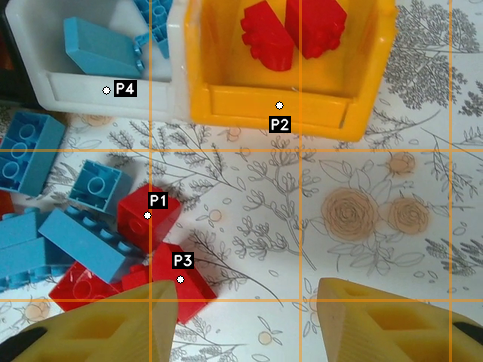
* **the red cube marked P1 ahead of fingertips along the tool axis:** 99 mm
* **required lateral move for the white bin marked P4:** left
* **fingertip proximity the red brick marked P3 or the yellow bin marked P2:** the red brick
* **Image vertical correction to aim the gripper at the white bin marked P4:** up
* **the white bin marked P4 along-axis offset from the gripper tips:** 150 mm
